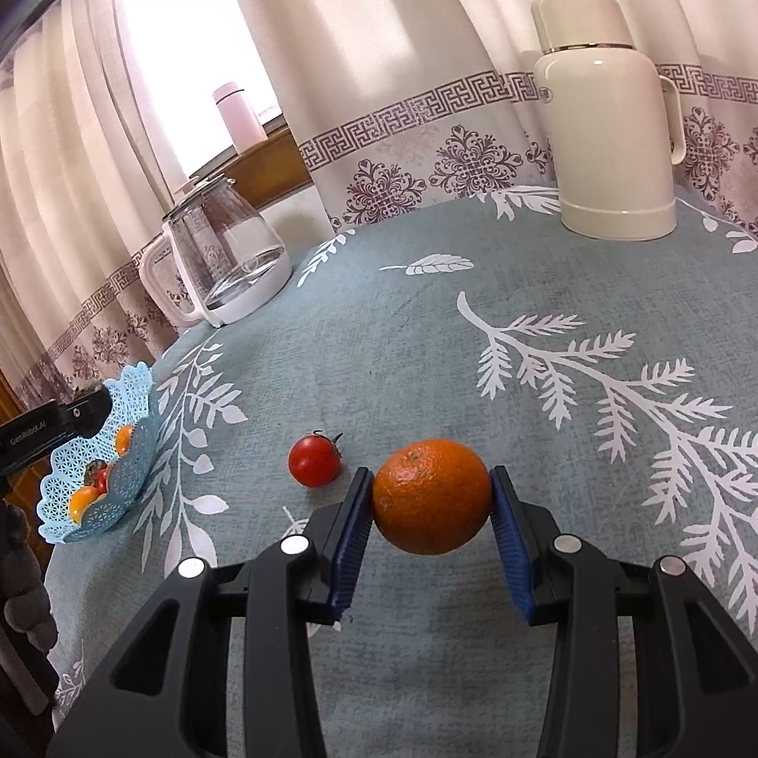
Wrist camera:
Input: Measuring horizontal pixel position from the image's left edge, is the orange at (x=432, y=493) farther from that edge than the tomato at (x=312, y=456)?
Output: yes
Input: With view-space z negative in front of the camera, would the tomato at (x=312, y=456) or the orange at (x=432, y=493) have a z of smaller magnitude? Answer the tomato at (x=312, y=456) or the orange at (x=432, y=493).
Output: the orange
